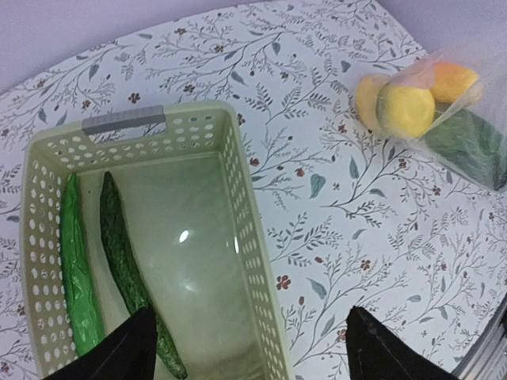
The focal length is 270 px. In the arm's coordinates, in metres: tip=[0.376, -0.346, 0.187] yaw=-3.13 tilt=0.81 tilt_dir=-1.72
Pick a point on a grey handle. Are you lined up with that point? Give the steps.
Grey handle: pixel (135, 118)
Spot straight below the gripper: (223, 297)
Error right in the image ≈ -0.090 m
Error up in the image ≈ 0.149 m
Image right, in the arm's axes = (cos(yaw), sin(yaw)) = (cos(-3.13), sin(-3.13)) = (-1.000, -0.012)
Image up, in the arm's axes = (-sin(yaw), cos(yaw)) = (0.012, -1.000)
Move = error right * image right + error up * image up = -0.090 * (-1.000, -0.012) + 0.149 * (0.012, -1.000) = (0.092, -0.148) m
New position = tip + move = (0.376, -0.346) + (0.092, -0.148) = (0.468, -0.494) m
Distance to move = sqrt(0.092^2 + (-0.148)^2) = 0.174 m
Lined up (within 0.02 m)? 0.174 >= 0.02, so no
